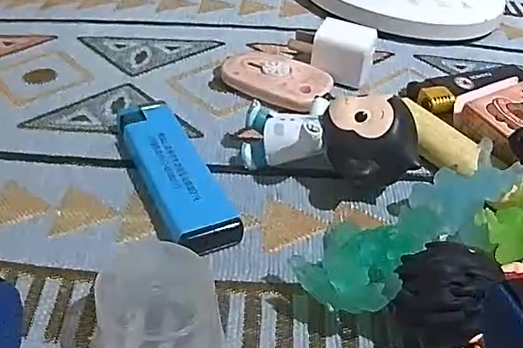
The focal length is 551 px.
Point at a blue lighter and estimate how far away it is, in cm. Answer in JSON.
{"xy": [179, 176], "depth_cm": 20.6}
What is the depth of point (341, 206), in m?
0.215
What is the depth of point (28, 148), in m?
0.230
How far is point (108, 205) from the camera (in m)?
0.208
